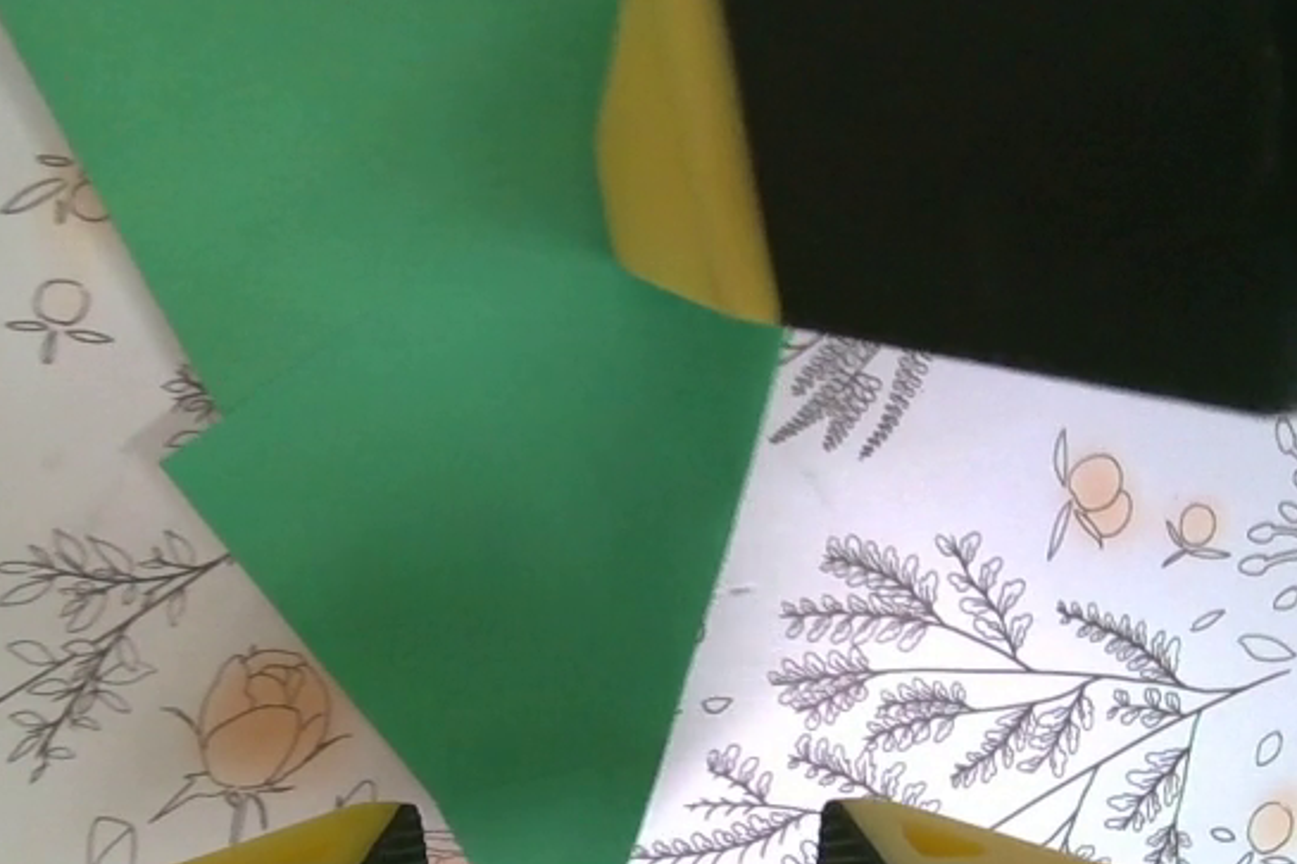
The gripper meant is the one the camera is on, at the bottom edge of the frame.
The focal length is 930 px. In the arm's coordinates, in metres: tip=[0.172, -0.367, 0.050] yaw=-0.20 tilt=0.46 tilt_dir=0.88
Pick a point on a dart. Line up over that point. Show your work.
Dart: pixel (458, 477)
Spot straight below the gripper: (563, 736)
Error right in the picture ≈ -0.014 m
Error up in the picture ≈ 0.037 m
Picture right, in the arm's axes = (cos(yaw), sin(yaw)) = (cos(-0.20), sin(-0.20)) = (0.980, -0.199)
Picture up, in the arm's axes = (-sin(yaw), cos(yaw)) = (0.199, 0.980)
Move = error right * picture right + error up * picture up = -0.014 * (0.980, -0.199) + 0.037 * (0.199, 0.980) = (-0.006, 0.039) m
New position = tip + move = (0.172, -0.367) + (-0.006, 0.039) = (0.166, -0.328) m
Length of the move = sqrt((-0.006)^2 + 0.039^2) = 0.039 m
Lined up to begin with (within 0.02 m)? 0.039 >= 0.02, so no
